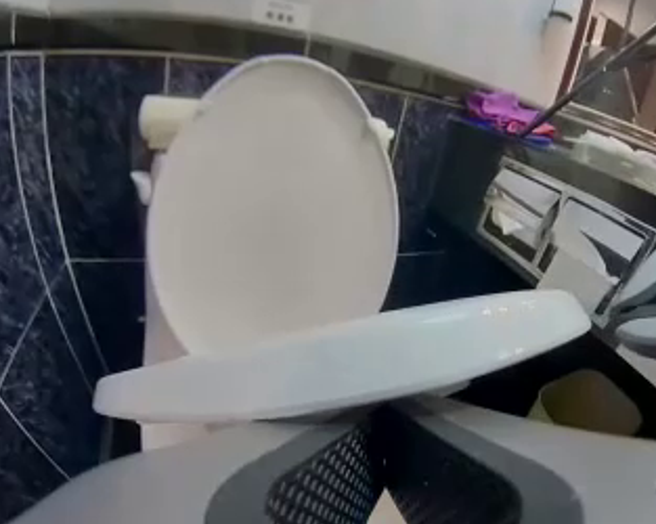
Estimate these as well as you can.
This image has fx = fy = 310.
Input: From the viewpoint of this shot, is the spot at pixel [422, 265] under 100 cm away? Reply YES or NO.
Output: YES.
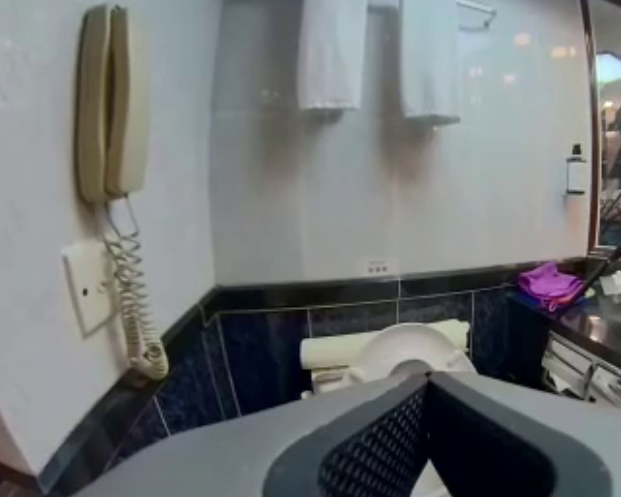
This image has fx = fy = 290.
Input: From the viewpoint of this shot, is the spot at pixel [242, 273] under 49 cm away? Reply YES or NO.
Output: NO.
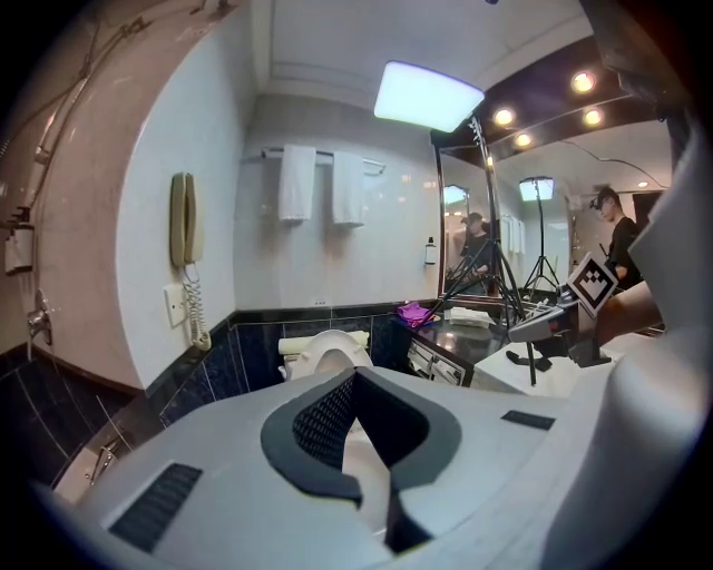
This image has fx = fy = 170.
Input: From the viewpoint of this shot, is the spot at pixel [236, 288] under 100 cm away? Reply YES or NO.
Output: YES.
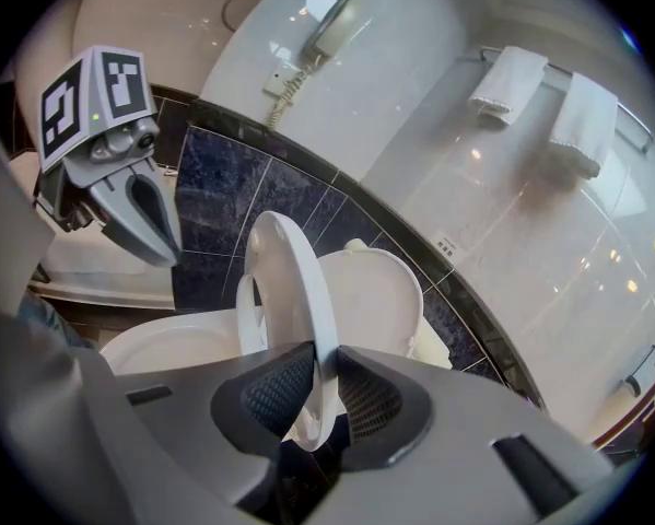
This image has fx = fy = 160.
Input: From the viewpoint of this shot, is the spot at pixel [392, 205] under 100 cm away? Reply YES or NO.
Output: YES.
